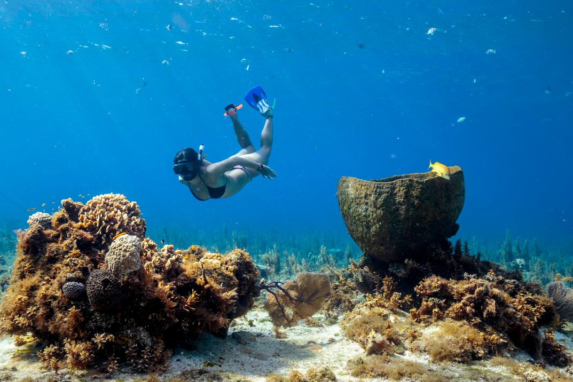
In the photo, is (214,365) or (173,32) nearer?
(214,365)

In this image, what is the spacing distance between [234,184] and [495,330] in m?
7.23

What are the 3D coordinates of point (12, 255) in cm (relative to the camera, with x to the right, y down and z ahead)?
(-1334, 316, 1395)

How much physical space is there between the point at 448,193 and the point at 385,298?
7.97 ft

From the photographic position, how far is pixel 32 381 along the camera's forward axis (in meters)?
3.23

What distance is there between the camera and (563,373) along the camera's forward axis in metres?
4.18

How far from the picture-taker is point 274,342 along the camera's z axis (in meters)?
5.47

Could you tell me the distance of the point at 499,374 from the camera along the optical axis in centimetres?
389

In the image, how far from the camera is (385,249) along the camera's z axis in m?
6.34

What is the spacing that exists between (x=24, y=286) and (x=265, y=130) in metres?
8.39

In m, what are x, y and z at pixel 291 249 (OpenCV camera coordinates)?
(0.27, 3.85, 19.55)

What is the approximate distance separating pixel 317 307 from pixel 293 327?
0.70 meters

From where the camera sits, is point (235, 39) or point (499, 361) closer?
point (499, 361)

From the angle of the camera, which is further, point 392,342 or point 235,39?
point 235,39

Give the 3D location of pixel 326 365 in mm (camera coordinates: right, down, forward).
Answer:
(557, 2503, 4323)

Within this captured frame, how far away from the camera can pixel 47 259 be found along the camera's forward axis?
445 centimetres

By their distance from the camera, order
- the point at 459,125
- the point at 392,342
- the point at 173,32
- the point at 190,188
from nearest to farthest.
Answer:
the point at 392,342 → the point at 190,188 → the point at 173,32 → the point at 459,125

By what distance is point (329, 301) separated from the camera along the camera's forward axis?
7.43 metres

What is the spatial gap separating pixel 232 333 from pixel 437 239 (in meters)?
4.53

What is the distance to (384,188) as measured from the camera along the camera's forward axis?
6.02m

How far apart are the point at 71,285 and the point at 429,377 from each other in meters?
4.59

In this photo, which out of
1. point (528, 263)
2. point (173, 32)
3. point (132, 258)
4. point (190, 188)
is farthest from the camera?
point (173, 32)

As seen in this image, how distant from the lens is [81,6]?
85.0ft
